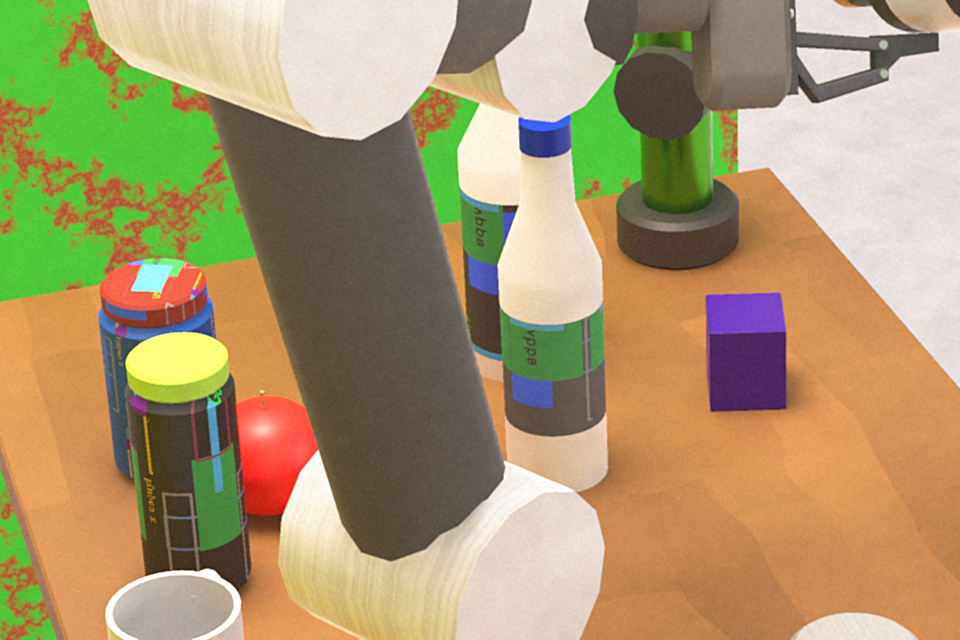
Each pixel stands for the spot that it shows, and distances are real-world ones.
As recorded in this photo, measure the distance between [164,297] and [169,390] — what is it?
0.14 m

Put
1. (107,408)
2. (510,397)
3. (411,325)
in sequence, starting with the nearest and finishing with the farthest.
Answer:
(411,325)
(510,397)
(107,408)

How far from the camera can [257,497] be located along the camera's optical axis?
1912 mm

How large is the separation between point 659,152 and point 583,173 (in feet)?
0.73

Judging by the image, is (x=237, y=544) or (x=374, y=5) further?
(x=237, y=544)

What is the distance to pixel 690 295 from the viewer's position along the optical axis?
2.16m

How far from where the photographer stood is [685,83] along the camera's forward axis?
2120 millimetres

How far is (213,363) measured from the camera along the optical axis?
1804 millimetres

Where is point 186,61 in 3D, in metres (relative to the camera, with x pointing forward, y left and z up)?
(1.329, 0.118, 0.104)

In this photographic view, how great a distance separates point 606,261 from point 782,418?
235mm

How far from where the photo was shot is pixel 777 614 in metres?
1.83

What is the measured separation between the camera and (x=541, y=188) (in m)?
1.87

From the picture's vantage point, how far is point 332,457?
147.8 cm

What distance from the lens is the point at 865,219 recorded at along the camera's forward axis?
13.503ft

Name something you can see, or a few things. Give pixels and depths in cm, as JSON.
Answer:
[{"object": "bottle", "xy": [552, 320], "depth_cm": 189.3}]

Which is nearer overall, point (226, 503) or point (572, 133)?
point (226, 503)

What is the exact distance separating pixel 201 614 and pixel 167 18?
1.649ft

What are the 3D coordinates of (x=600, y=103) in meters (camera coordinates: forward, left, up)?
(2.359, -0.086, 0.155)
